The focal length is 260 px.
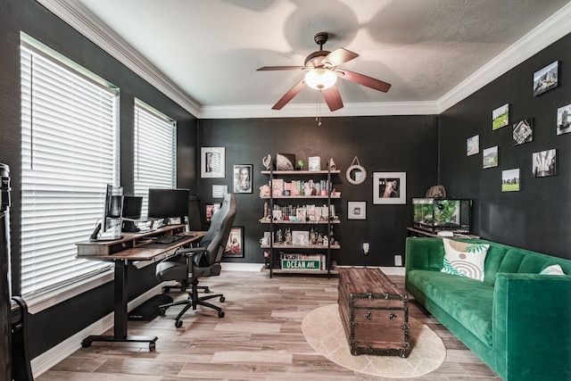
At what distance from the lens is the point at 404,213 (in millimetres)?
4207

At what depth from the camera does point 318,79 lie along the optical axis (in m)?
2.27

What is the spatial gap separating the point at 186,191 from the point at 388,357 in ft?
9.36

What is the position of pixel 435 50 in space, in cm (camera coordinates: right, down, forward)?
(152, -141, 264)

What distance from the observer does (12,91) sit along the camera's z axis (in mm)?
1692

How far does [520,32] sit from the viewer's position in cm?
236

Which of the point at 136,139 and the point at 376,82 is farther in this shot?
the point at 136,139

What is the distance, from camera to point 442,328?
2.51 meters

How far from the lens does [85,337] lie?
2.23m

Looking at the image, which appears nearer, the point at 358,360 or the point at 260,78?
the point at 358,360

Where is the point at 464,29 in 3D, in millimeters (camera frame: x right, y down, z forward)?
(1584, -1422, 2320)

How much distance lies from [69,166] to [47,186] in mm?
246

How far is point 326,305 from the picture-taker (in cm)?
299

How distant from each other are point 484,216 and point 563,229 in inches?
37.9

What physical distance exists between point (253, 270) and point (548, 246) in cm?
358

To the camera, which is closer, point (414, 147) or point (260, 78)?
point (260, 78)

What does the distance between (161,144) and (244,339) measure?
2617 mm

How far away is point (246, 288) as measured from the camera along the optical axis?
354 centimetres

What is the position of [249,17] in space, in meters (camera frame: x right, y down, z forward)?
(-0.30, -1.42, 2.15)

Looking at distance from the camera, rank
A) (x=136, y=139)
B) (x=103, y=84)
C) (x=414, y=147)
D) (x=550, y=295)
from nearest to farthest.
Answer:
(x=550, y=295) < (x=103, y=84) < (x=136, y=139) < (x=414, y=147)

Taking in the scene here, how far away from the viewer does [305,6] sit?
2021 millimetres

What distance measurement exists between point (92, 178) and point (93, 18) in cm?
134

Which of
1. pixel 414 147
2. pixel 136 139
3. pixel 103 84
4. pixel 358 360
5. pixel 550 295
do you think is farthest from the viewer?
pixel 414 147
